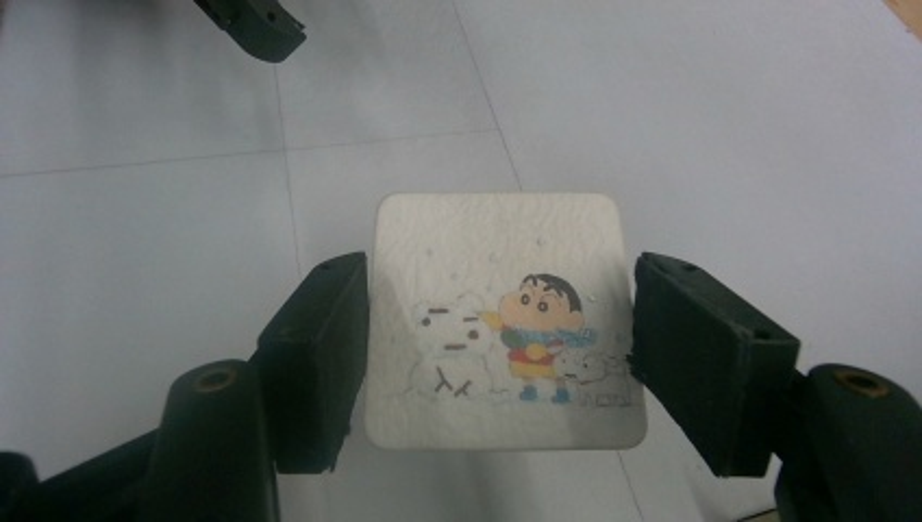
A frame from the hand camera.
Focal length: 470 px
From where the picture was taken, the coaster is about 86 millimeters away.
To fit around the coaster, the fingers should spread 48 millimeters.
